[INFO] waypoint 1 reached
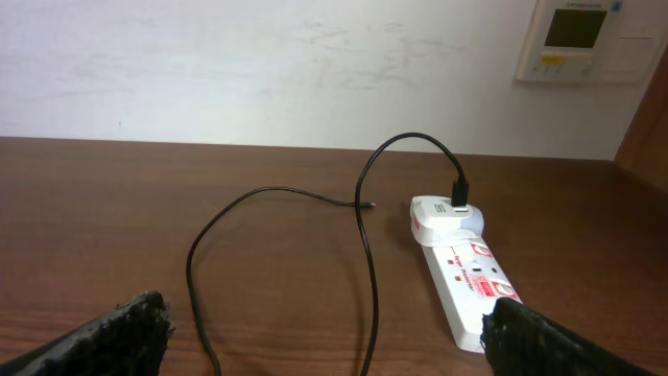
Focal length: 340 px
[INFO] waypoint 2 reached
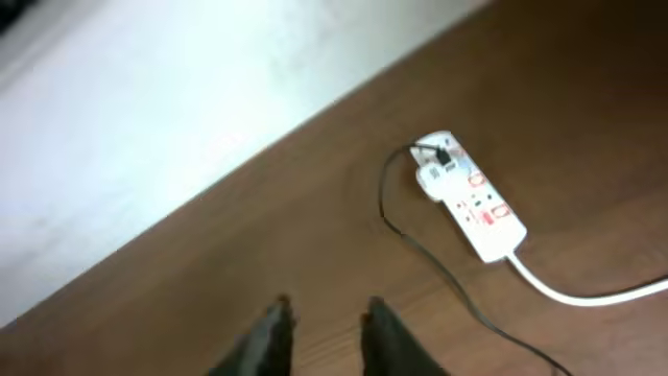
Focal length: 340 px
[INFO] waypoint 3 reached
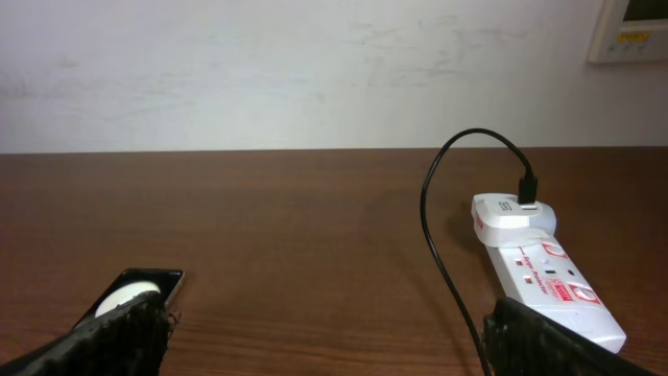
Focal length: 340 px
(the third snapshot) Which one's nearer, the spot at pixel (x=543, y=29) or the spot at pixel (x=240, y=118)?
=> It's the spot at pixel (x=543, y=29).
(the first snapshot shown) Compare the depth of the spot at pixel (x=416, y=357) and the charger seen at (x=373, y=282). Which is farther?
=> My answer is the charger seen at (x=373, y=282).
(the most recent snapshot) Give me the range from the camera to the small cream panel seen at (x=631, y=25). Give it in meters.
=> The depth is 0.49 m.
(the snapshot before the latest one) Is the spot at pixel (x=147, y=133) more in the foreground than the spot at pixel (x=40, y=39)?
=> nope
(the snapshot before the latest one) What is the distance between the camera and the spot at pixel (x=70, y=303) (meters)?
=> Looks like 0.77 m.
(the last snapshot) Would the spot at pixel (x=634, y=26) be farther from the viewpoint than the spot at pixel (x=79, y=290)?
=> yep
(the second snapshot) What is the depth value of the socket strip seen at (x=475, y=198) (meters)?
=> Estimated at 0.44 m.
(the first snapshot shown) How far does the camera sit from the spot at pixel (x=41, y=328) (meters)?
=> Looks like 0.28 m.
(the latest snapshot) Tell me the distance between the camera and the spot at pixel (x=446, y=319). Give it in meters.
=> The depth is 0.29 m.
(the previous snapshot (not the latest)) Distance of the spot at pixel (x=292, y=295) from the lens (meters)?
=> It's roughly 0.53 m from the lens.
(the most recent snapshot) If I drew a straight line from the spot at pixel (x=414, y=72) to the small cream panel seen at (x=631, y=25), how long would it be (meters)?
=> 0.31 m
